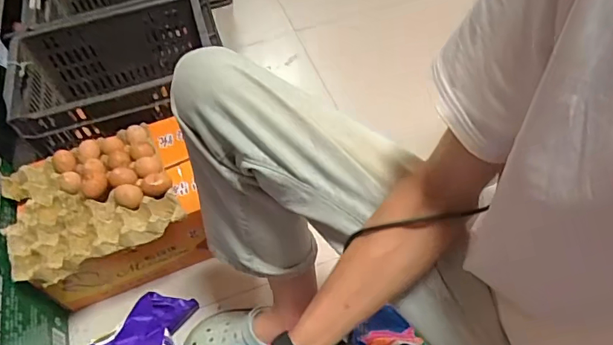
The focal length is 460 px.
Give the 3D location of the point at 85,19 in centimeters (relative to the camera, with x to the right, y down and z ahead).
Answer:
(-53.7, -37.3, 115.1)

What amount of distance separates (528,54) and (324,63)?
4.484 feet

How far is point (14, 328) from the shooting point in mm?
766

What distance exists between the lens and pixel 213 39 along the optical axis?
4.253ft

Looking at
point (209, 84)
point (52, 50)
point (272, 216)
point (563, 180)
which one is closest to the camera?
point (563, 180)

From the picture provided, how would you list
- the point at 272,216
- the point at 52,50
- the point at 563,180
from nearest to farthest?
the point at 563,180, the point at 272,216, the point at 52,50

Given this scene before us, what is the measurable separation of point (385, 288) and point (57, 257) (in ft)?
2.064

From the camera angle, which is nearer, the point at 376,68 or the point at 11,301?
the point at 11,301

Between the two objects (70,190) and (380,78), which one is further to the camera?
(380,78)

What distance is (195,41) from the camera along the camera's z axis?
1.274m

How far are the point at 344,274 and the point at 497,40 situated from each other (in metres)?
0.262

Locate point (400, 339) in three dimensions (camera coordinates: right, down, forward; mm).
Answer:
(153, 273, 745)

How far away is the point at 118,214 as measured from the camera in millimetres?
836

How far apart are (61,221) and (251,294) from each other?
383 mm

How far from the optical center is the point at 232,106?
1.669ft

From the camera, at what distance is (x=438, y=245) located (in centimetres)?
47.2

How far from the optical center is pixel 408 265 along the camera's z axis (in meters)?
0.472

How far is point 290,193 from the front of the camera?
533 mm

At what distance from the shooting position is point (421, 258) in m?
0.472

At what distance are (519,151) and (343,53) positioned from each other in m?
1.394

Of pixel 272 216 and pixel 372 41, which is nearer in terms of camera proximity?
pixel 272 216

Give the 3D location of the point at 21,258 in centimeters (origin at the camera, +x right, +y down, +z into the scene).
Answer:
(-48.9, 14.8, 80.4)

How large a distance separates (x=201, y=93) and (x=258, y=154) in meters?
0.090
